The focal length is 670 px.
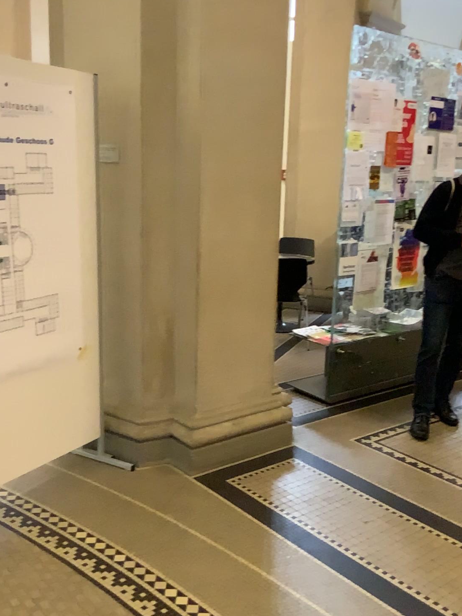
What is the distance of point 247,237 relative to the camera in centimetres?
351

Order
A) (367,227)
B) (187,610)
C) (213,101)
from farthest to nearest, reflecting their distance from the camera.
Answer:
1. (367,227)
2. (213,101)
3. (187,610)

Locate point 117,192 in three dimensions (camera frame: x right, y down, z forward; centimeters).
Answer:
(-57, -58, 343)

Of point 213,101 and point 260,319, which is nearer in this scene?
point 213,101

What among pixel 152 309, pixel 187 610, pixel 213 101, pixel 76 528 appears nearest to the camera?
pixel 187 610

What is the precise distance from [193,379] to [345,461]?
95 centimetres

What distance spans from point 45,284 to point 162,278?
0.63m

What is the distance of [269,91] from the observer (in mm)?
3381

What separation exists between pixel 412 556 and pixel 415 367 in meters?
2.05

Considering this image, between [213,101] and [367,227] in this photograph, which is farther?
[367,227]

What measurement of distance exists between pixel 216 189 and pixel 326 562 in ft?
5.93

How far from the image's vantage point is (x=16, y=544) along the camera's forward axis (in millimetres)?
2757

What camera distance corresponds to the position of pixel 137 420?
361 centimetres

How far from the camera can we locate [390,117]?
438 centimetres

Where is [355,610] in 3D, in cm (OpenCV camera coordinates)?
(45, 108, 237)

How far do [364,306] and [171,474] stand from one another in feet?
6.19

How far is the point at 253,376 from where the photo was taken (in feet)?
12.2

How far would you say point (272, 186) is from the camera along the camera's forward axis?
3523mm

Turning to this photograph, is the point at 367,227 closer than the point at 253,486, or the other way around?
the point at 253,486

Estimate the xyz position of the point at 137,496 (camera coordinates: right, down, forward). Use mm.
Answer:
(-445, 892, 3172)

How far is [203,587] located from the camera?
2.48 metres

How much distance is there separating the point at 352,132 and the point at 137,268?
1721mm

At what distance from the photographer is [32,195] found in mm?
2923
